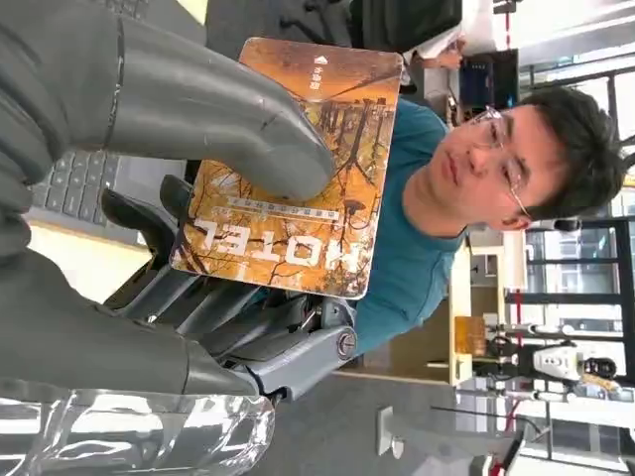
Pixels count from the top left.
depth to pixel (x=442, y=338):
2.58 meters
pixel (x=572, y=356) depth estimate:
3.78 meters
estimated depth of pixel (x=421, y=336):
2.69 meters
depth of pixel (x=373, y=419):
3.32 meters
